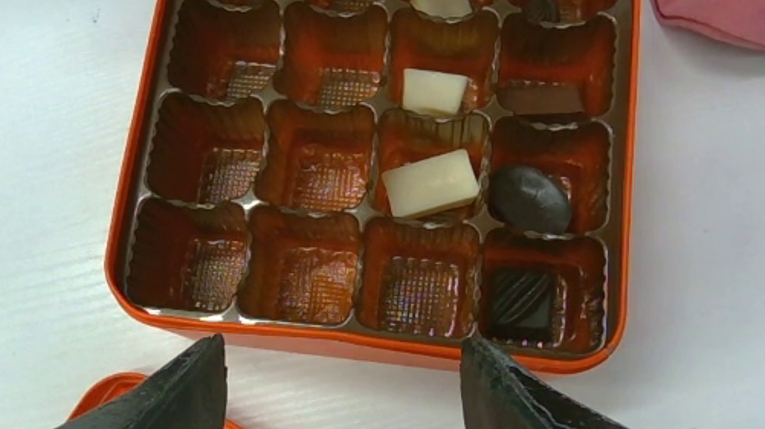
Which side of the frame should the arm head for if it wants to avoid the orange gridded tin @ x=263, y=251: right or left?
Right
If a wipe transition reveals the image starting from the left edge, is the gripper revealed after or before the chocolate @ x=529, y=197?
Before
If the hand sits mid-frame, which side of it, left or right, has more room to spare because of the orange gridded tin @ x=263, y=251?
Right
